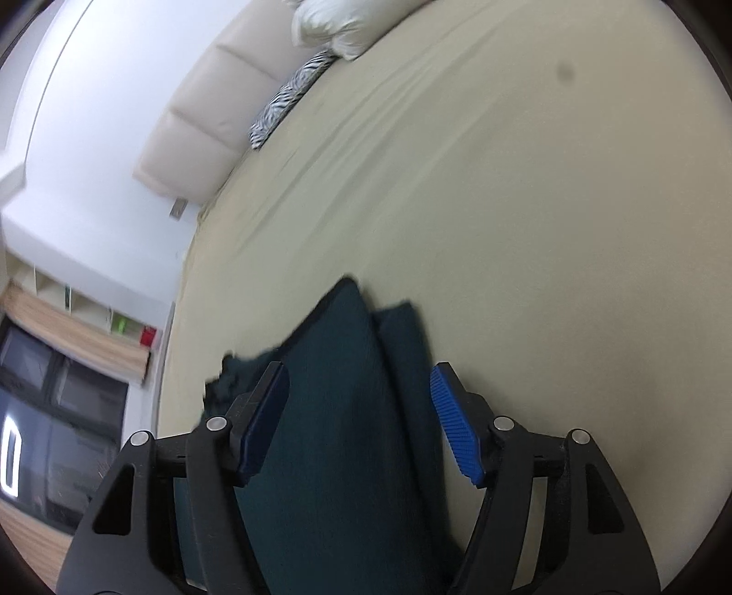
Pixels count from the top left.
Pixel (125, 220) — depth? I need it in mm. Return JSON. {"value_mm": 1478}
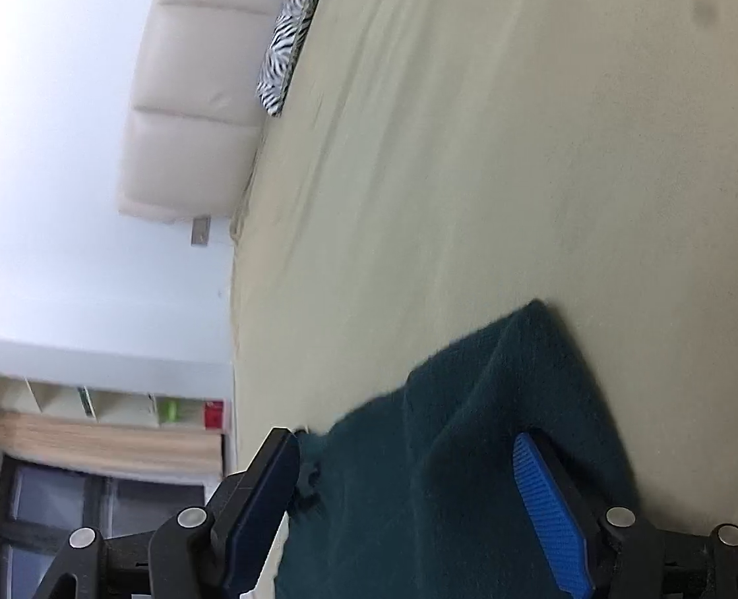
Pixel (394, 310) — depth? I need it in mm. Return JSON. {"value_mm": 251}
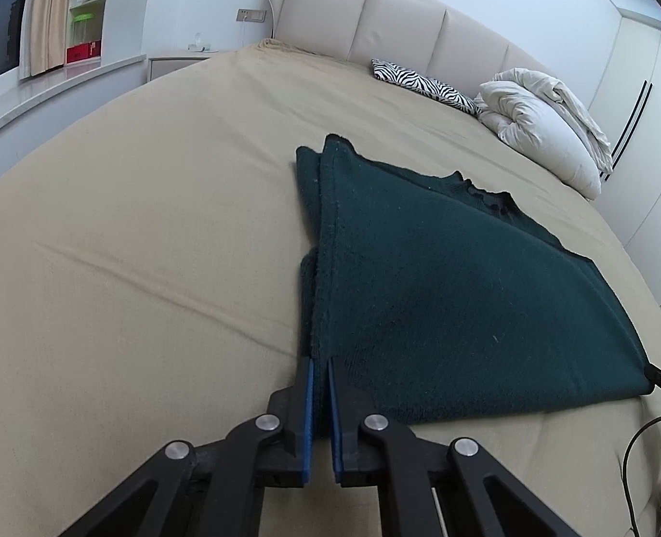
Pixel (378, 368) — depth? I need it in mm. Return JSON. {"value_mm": 134}
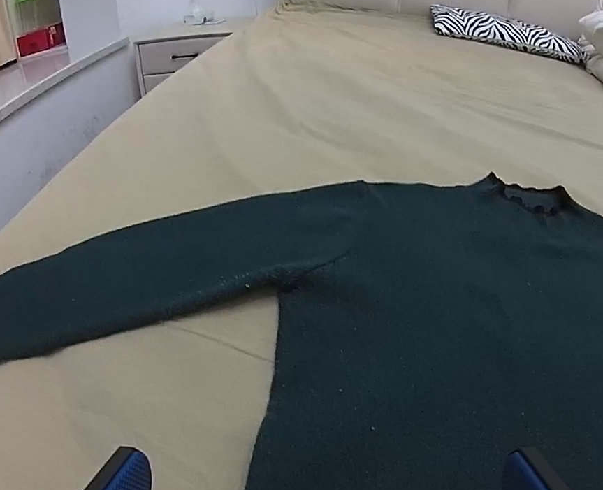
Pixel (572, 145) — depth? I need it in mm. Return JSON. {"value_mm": 621}
